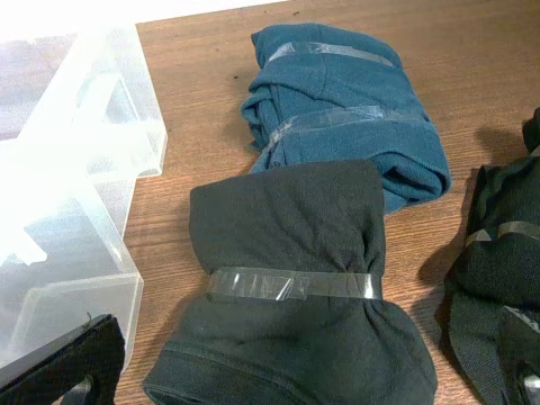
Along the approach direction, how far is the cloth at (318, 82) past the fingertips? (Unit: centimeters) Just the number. 21.3
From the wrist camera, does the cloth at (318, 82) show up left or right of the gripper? right
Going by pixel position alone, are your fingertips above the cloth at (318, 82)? no
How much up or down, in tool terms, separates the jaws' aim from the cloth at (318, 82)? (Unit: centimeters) up: 3.8
